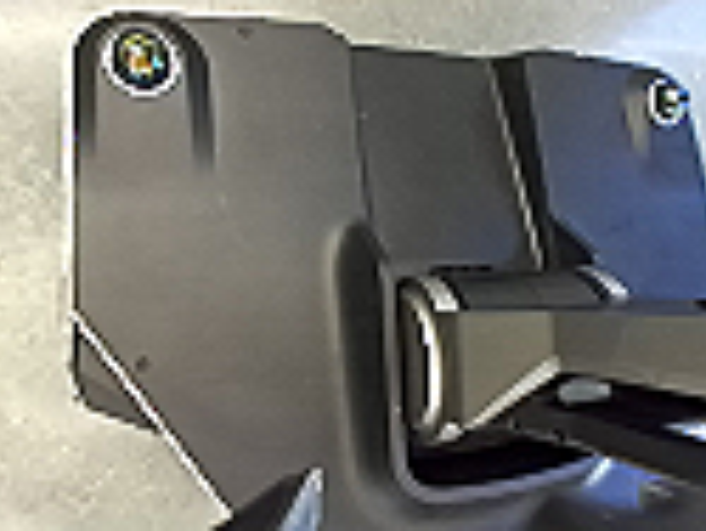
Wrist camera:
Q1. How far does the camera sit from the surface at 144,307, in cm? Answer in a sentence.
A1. From the viewpoint of this photo, the surface at 144,307 is 38.5 cm away.

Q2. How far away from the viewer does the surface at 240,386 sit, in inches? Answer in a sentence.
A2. The distance from the camera to the surface at 240,386 is 15.2 in.

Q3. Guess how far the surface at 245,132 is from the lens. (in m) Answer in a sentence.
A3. The z-distance from the camera to the surface at 245,132 is 0.425 m.

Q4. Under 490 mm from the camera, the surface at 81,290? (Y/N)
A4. Y.

